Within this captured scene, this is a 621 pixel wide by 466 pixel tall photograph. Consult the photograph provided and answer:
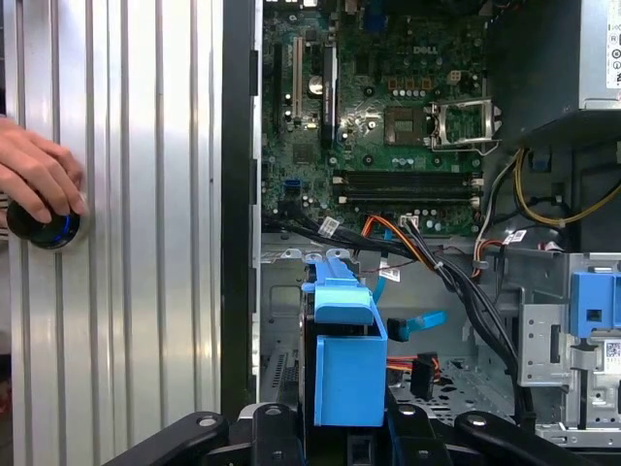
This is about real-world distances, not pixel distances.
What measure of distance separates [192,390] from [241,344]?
0.225m

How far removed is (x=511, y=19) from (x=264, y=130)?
10.58 inches

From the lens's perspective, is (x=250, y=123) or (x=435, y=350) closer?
(x=250, y=123)

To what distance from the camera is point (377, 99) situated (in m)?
0.419

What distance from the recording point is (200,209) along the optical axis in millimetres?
441

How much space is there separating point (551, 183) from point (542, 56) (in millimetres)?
160

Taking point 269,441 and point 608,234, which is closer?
point 269,441

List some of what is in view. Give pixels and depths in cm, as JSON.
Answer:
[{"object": "black knob", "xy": [44, 225], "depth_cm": 39.1}]

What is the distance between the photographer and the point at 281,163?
420 millimetres

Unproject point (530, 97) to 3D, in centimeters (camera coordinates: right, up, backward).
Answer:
(19.9, 12.5, -34.1)

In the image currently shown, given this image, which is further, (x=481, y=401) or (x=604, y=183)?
(x=604, y=183)

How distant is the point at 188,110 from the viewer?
17.26 inches

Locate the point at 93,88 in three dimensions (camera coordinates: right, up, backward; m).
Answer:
(-0.247, 0.171, -0.439)

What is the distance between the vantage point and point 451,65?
16.42 inches

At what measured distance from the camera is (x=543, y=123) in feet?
1.056

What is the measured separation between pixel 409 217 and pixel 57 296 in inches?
16.10

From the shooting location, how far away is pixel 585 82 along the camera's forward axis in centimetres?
27.8

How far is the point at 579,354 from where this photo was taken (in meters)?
0.276
